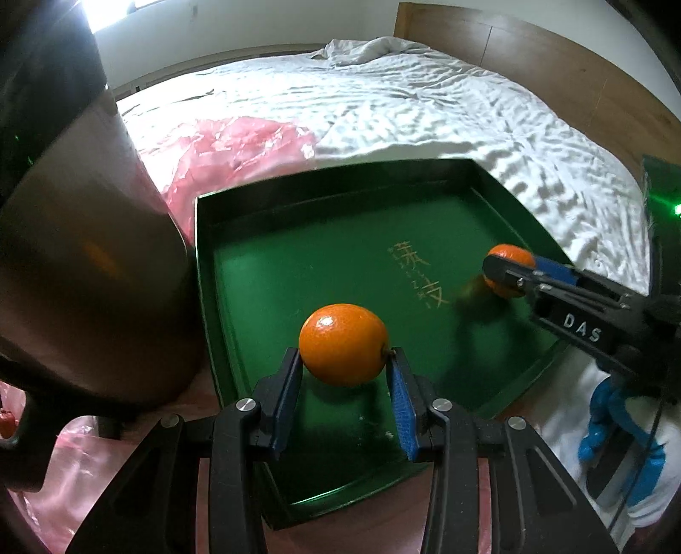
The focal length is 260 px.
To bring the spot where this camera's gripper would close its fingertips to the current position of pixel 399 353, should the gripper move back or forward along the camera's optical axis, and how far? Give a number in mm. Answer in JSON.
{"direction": "back", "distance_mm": 19}

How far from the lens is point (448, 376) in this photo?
5.79 inches

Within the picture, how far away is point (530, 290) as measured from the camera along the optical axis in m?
0.123

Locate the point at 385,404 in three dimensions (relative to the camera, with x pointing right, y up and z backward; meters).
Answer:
(0.025, -0.066, -0.136)

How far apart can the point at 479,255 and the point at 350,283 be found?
0.405 ft

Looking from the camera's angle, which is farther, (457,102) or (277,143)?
(457,102)

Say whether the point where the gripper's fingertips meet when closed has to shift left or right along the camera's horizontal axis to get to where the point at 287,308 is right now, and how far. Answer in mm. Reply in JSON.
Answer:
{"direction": "left", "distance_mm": 35}

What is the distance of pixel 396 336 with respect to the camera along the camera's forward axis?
0.160 meters

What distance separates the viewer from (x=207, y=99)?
0.423 metres

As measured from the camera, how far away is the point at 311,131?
29.9 centimetres

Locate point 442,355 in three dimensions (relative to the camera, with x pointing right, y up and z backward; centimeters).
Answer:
(6.4, -4.3, -15.5)

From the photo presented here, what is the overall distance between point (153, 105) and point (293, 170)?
0.663 meters

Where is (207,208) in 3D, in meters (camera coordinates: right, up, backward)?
(-0.107, 0.063, -0.183)

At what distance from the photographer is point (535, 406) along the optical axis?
0.421ft

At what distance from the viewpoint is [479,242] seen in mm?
220

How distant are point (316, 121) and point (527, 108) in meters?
0.593

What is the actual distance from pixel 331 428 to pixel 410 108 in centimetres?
52.0

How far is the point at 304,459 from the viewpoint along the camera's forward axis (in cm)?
11.4

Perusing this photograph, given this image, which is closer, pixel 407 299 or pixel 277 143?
pixel 407 299

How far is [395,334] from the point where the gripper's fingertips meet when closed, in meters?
0.046

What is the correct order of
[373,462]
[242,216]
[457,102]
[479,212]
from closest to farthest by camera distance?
1. [373,462]
2. [242,216]
3. [479,212]
4. [457,102]

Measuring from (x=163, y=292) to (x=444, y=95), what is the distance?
0.788 metres

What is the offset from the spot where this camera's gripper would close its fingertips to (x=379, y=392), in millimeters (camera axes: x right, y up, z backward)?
(21, -25, -9)

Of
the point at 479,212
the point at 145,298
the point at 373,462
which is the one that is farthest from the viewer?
the point at 479,212

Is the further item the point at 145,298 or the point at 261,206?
the point at 261,206

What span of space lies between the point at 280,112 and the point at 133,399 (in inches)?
17.02

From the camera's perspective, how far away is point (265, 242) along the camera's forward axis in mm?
193
